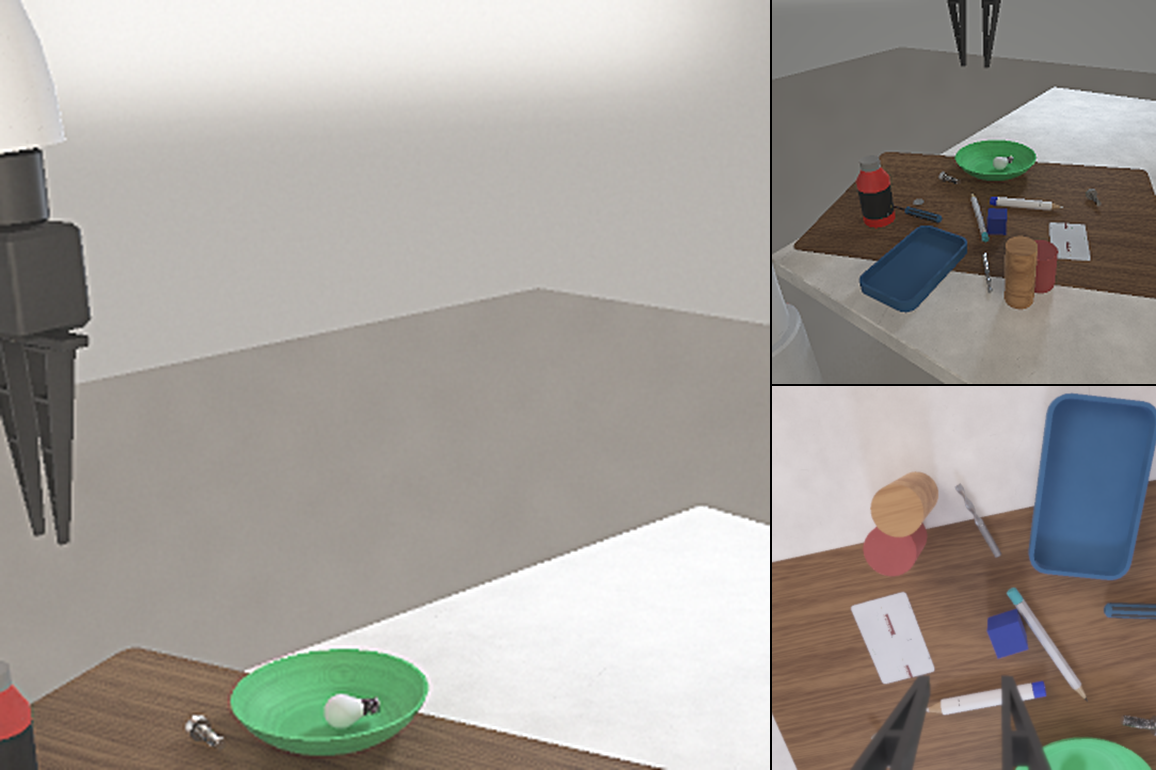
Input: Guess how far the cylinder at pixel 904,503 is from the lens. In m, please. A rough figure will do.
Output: The depth is 0.31 metres.
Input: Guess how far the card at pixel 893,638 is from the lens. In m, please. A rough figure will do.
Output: The depth is 0.44 metres.
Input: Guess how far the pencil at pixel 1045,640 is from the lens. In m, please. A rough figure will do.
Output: The depth is 0.42 metres.
